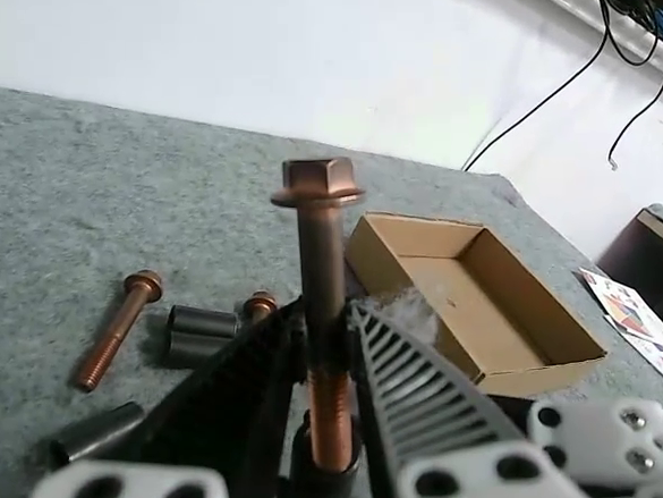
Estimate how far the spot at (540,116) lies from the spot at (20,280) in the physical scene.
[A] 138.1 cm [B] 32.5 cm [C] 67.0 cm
C
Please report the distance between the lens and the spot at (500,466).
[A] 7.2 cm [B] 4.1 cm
A
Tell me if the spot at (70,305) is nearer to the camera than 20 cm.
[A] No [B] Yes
A
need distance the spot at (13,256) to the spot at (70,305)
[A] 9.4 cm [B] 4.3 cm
B
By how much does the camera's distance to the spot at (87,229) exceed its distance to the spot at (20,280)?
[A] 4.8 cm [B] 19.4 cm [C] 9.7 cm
A
